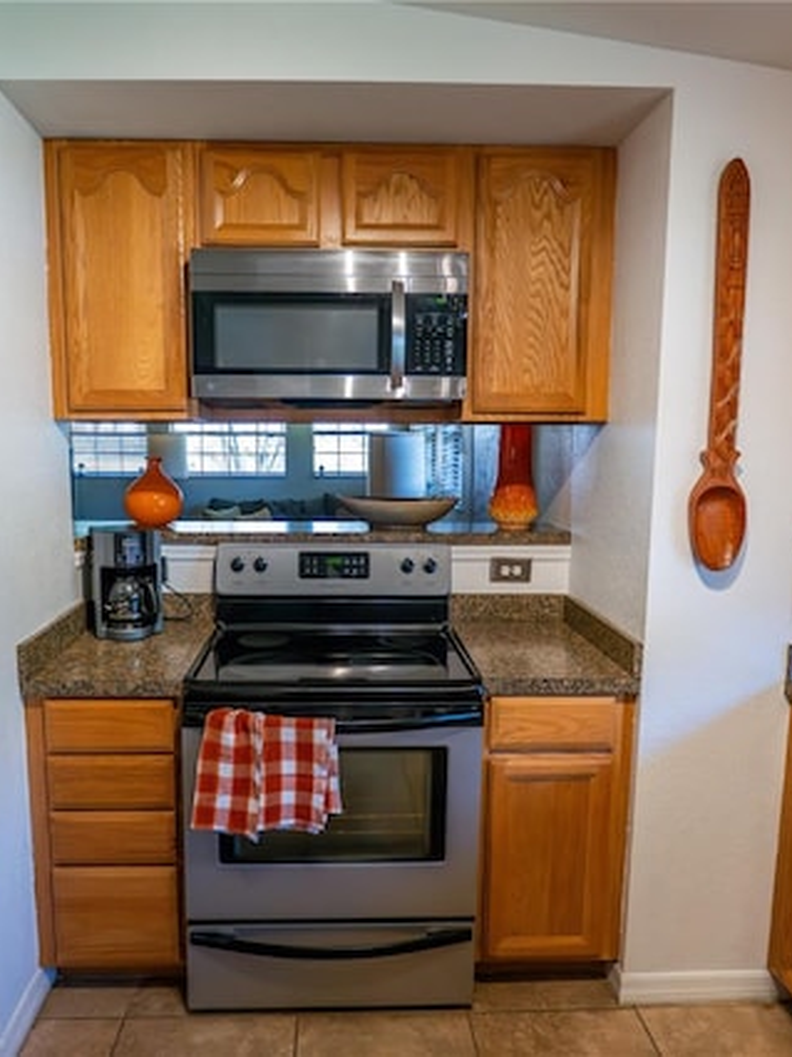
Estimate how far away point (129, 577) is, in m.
2.09
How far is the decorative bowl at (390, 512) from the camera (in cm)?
237.7
